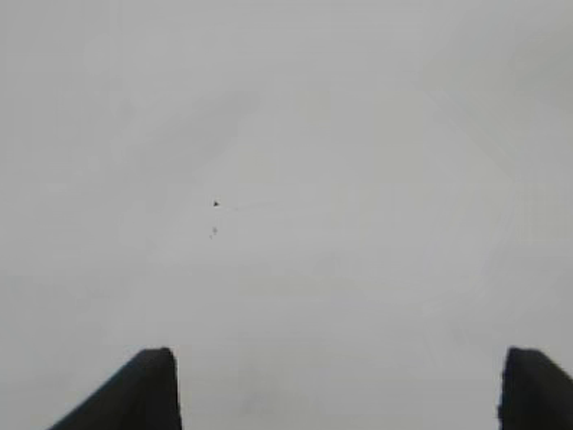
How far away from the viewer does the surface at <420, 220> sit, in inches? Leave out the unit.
16.3
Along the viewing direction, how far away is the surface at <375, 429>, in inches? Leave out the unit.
13.5
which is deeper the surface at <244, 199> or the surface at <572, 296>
surface at <244, 199>
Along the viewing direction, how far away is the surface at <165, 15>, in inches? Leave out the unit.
22.0
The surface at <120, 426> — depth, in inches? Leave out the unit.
3.8
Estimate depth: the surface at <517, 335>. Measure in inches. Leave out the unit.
14.2
